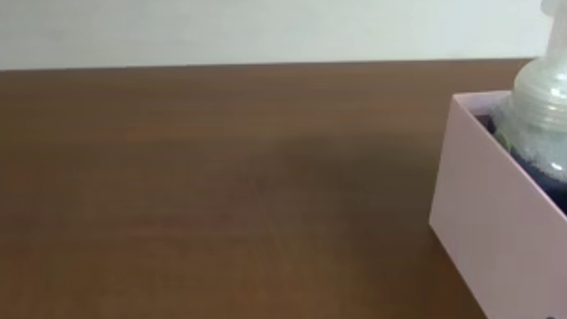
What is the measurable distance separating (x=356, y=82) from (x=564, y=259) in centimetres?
34.3

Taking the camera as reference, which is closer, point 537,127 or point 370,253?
point 537,127

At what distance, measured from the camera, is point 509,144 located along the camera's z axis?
31.0 centimetres

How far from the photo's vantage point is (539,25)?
637 mm

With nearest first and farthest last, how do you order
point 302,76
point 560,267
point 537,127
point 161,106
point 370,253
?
point 560,267 < point 537,127 < point 370,253 < point 161,106 < point 302,76

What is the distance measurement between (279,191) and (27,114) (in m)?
0.25

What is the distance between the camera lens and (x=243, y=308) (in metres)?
0.34

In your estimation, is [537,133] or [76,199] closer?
[537,133]

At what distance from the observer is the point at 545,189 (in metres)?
0.29

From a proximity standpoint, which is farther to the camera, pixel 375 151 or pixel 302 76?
pixel 302 76

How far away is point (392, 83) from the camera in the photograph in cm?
59.0

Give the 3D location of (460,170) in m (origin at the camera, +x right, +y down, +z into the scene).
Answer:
(0.103, 0.006, 0.364)

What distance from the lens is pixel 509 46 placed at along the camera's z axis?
0.65 meters

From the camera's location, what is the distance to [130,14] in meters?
0.60

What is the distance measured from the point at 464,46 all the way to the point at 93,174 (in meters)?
0.40

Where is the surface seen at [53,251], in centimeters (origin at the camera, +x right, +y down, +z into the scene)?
(-14.3, 5.7, 37.4)

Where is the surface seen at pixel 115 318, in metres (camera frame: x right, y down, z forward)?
(-0.091, 0.086, 0.329)

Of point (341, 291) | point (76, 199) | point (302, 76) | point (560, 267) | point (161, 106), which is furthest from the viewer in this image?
point (302, 76)

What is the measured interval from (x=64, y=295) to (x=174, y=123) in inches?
8.06

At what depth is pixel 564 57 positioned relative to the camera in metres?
0.29

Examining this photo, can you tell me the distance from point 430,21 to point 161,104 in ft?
0.94

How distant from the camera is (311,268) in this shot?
0.37 metres

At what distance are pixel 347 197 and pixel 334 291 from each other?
0.306 feet
